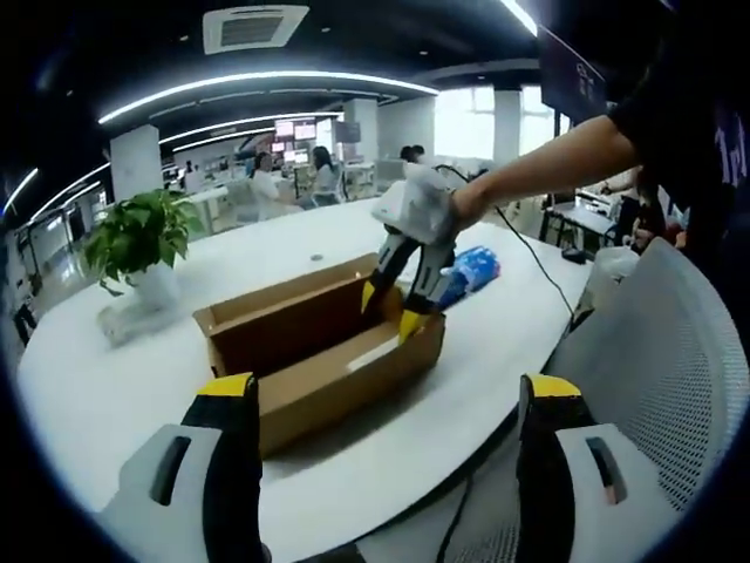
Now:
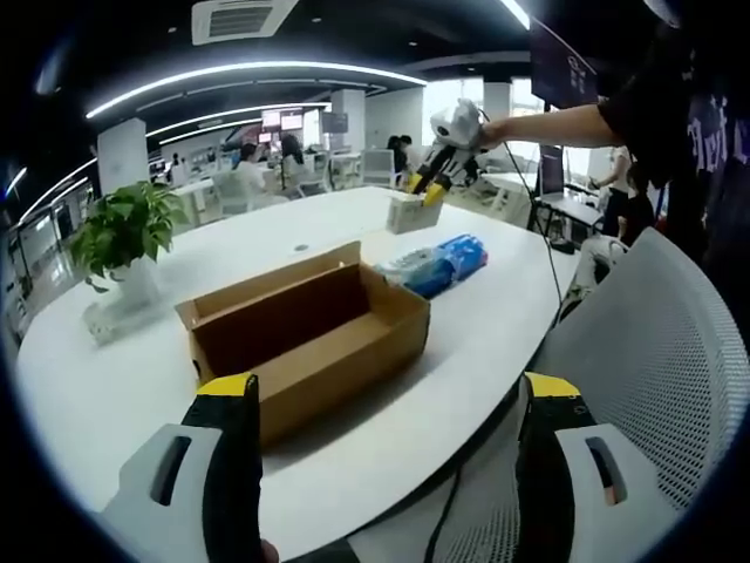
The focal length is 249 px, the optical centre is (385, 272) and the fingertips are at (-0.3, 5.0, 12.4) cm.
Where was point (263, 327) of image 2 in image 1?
[280, 335]
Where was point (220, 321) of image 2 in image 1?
[238, 329]
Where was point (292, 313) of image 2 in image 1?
[310, 322]
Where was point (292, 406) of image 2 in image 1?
[305, 413]
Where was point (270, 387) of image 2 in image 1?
[287, 395]
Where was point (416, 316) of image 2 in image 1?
[431, 327]
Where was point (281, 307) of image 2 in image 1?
[299, 316]
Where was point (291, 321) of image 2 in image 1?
[308, 330]
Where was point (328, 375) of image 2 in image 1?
[343, 384]
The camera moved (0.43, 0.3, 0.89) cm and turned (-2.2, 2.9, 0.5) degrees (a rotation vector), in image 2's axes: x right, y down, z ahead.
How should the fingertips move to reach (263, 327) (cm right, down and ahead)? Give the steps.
In image 1: (280, 335)
Lens distortion: small
Without the rotation = (280, 335) rotated by (2.2, -2.9, -0.5) degrees = (266, 327)
Disparity in x = 266 - 263 = 3 px, too small to triangulate
Estimated depth: about 32.0 cm
Right of the camera: about -17.6 cm
Down from the camera: about 7.9 cm
Offset = (right, down, depth) - fingertips = (-17.6, 7.9, 32.0) - (-0.3, 5.0, 12.4) = (-17.3, 2.9, 19.6) cm
Would the fingertips close on that exact spot? no
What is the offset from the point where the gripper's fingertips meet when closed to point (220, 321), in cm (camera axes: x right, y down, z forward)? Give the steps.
In image 1: (238, 329)
Lens distortion: too large to triangulate
Estimated depth: about 27.4 cm
Right of the camera: about -22.0 cm
Down from the camera: about 6.5 cm
Offset = (right, down, depth) - fingertips = (-22.0, 6.5, 27.4) - (-0.3, 5.0, 12.4) = (-21.7, 1.5, 15.0) cm
Would the fingertips close on that exact spot? no
